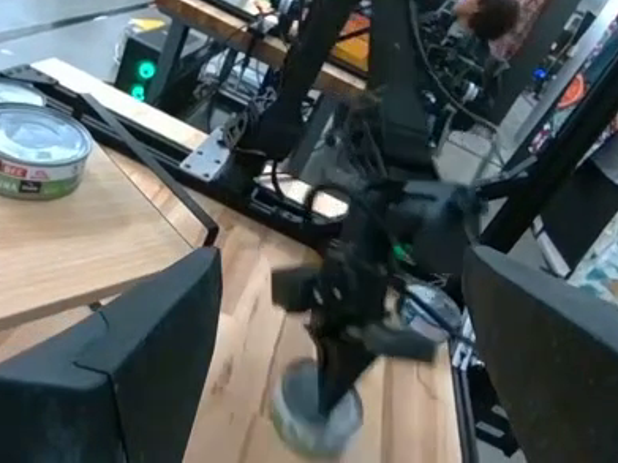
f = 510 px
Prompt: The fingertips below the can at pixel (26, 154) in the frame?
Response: yes

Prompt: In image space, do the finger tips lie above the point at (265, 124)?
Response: no

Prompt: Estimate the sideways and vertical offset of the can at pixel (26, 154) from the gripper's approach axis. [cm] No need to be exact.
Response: 20 to the left, 4 down

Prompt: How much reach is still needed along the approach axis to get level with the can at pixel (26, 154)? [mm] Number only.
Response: 236

